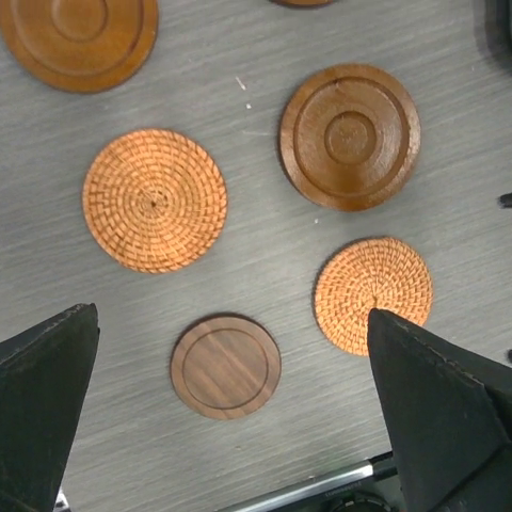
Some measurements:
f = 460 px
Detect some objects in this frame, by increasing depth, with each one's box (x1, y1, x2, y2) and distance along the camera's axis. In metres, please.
- woven rattan coaster: [82, 130, 227, 273], 0.348 m
- round wooden coaster: [279, 64, 420, 211], 0.350 m
- woven rattan coaster: [314, 238, 433, 355], 0.373 m
- round wooden coaster: [171, 315, 282, 420], 0.375 m

